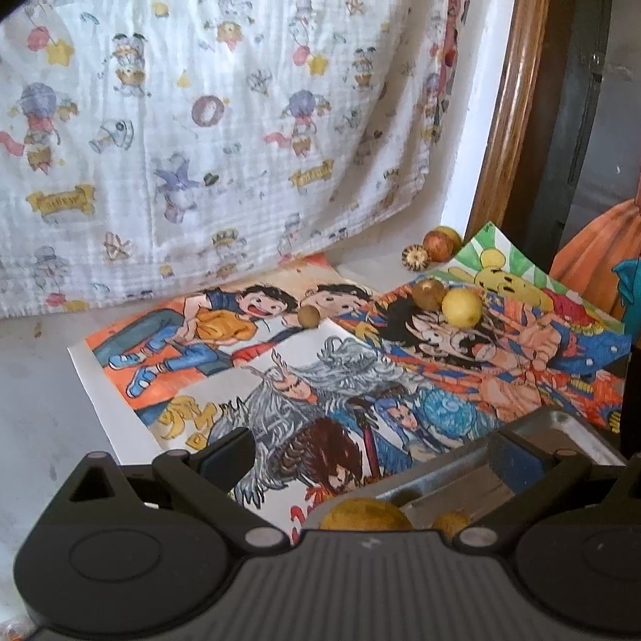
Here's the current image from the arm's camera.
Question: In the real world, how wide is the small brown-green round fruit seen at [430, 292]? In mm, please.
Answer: approx. 49 mm

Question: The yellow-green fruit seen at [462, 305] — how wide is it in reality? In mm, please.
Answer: approx. 55 mm

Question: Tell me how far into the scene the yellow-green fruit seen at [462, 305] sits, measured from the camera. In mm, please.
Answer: approx. 469 mm

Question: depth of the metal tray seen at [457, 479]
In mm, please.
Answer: approx. 272 mm

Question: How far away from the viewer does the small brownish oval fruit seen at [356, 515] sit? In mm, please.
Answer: approx. 189 mm

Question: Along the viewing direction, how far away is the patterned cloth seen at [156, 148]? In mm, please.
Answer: approx. 272 mm

